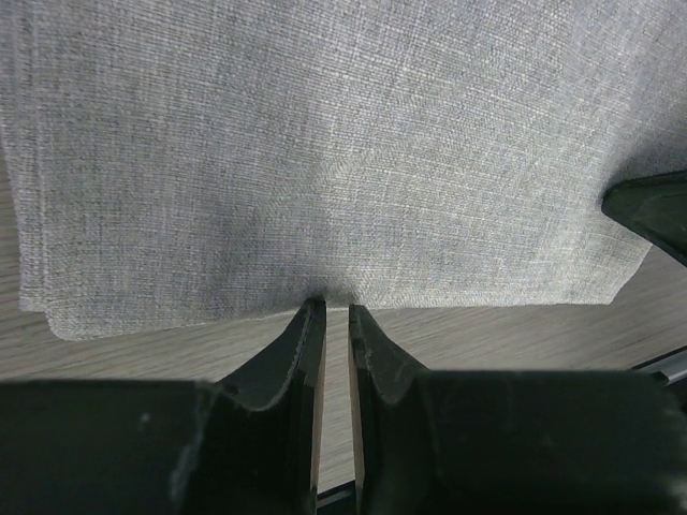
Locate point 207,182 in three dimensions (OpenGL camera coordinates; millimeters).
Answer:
(-37, 21, -114)

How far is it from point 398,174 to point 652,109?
0.374ft

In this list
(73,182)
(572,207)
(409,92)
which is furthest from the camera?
(572,207)

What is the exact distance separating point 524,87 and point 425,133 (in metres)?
0.04

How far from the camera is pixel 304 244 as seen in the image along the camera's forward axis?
0.14 m

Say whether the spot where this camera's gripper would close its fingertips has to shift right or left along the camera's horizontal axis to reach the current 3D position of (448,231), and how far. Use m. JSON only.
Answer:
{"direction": "right", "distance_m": 0.042}

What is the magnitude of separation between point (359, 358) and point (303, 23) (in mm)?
83

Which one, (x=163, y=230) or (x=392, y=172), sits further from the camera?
(x=392, y=172)

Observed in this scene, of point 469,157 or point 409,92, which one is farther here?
point 469,157

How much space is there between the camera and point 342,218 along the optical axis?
5.40 inches

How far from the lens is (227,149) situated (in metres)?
0.11

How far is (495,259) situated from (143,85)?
0.454 feet

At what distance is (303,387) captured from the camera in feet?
0.25

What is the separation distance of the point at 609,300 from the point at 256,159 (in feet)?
0.66

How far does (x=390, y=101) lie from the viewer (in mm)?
123

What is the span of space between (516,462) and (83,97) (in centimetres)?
10.9

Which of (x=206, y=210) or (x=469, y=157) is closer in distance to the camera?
(x=206, y=210)

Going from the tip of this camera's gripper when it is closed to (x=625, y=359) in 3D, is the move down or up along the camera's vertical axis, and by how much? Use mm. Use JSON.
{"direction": "down", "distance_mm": 54}

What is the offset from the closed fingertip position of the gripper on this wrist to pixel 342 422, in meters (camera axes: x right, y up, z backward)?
(0.003, -0.063, -0.061)

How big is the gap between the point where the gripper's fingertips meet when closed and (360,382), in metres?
0.07

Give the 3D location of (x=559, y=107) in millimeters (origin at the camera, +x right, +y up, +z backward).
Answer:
(76, 54, -148)

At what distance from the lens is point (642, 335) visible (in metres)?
0.29

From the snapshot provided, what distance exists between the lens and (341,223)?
0.14 m

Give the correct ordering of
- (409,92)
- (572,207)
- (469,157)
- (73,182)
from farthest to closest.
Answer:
(572,207) → (469,157) → (409,92) → (73,182)

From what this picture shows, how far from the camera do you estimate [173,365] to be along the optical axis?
0.15m

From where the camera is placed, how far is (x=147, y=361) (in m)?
0.15

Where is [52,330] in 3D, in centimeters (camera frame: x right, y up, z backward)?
(-8.6, -2.1, -12.3)
